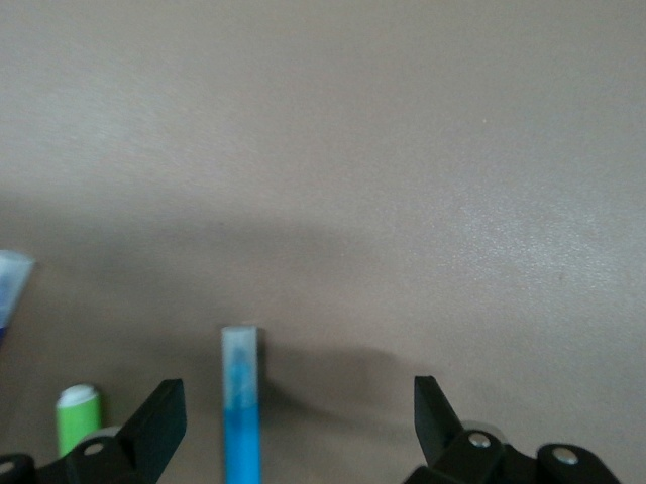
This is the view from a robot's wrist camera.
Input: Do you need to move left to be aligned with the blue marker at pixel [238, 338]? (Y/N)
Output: Y
